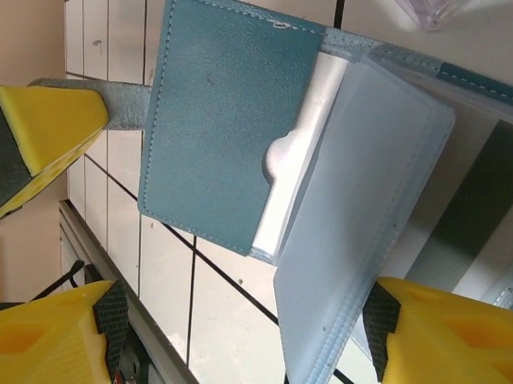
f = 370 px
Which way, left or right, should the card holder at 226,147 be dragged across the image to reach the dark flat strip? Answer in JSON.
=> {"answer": "right"}
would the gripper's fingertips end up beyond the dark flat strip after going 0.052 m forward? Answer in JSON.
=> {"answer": true}
